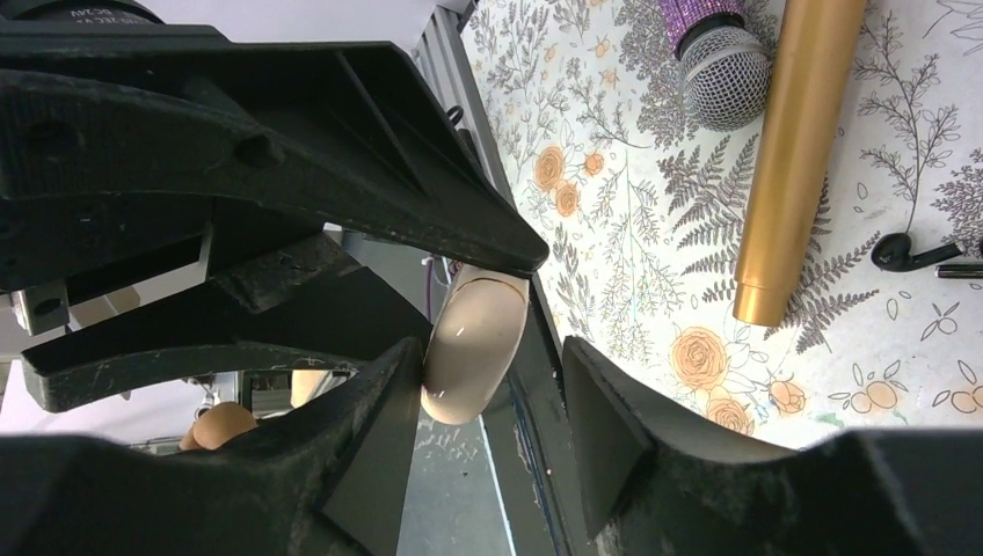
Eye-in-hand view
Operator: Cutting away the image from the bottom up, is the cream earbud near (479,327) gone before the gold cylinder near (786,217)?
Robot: Yes
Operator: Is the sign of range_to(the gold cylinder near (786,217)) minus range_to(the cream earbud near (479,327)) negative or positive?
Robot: Positive
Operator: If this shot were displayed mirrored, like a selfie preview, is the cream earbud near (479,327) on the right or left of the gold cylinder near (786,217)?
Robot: Right
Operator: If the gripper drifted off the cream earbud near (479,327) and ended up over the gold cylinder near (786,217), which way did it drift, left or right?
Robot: Right
